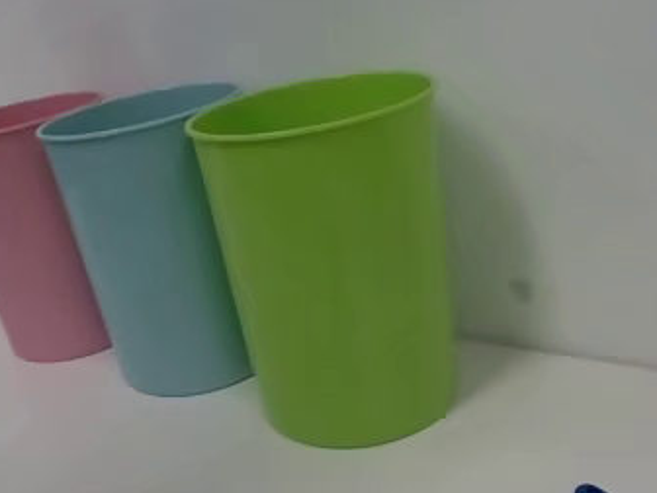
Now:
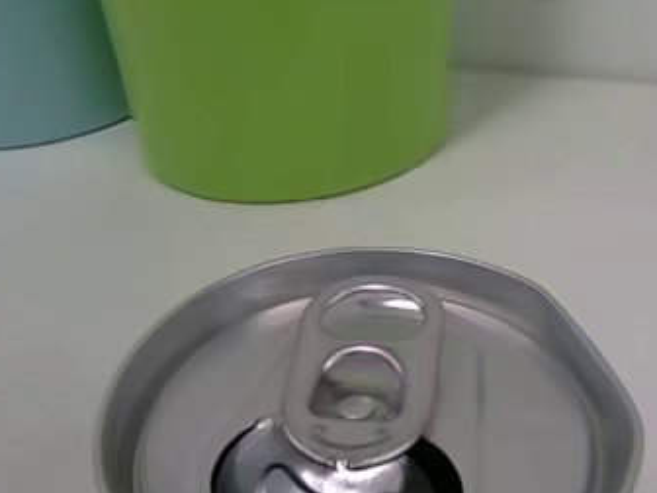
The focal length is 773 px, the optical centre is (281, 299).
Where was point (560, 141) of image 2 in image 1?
[524, 406]
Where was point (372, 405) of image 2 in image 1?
out of view
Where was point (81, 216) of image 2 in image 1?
[225, 451]
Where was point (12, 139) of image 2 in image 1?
[181, 390]
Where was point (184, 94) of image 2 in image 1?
[287, 386]
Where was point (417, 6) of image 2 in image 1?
[422, 337]
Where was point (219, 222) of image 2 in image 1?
[308, 459]
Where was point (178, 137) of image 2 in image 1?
[284, 407]
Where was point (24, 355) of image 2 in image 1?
out of view
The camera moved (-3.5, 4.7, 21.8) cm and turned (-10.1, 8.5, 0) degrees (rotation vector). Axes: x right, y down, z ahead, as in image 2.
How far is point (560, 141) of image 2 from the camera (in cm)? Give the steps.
In image 1: (524, 406)
Lens distortion: small
Without the rotation = (524, 406) rotated by (10.1, -8.5, 0) degrees = (401, 268)
Parallax in x = 401 − 560 = -159 px
Pixels from centre = 401 − 281 = 120 px
Depth = (focal length × move right − pixels from centre × move ahead) / parallax = (773 × (-3.5) − 120 × 21.8) / (-159) = (-2705.5 − 2616) / (-159) = -5321.5 / (-159) = 33.5 cm
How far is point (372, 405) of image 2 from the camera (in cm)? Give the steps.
In image 1: out of view, so can't triangulate
Estimated depth ≈ 7.7 cm
